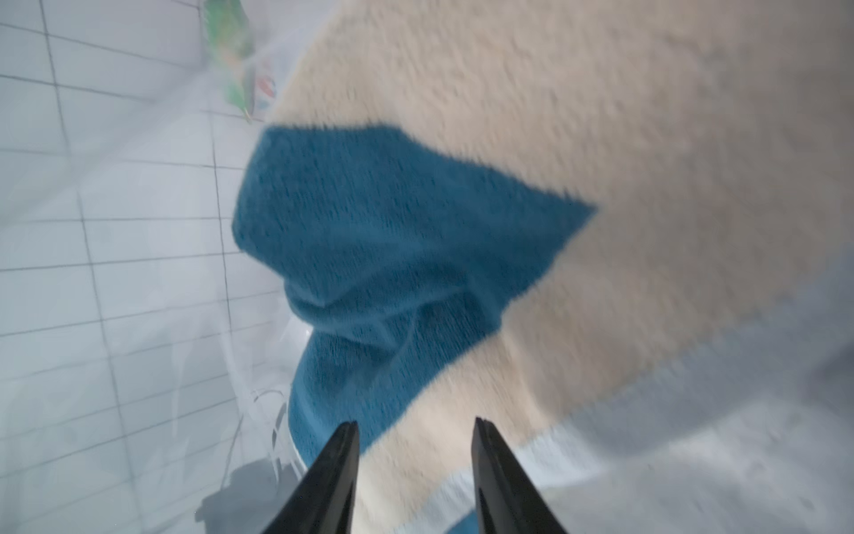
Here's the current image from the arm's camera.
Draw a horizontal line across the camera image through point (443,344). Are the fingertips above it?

No.

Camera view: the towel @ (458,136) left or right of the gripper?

That's right.

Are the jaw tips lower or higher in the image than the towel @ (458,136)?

The jaw tips are lower in the image.

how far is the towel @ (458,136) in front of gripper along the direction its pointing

Around 2.4 cm forward.

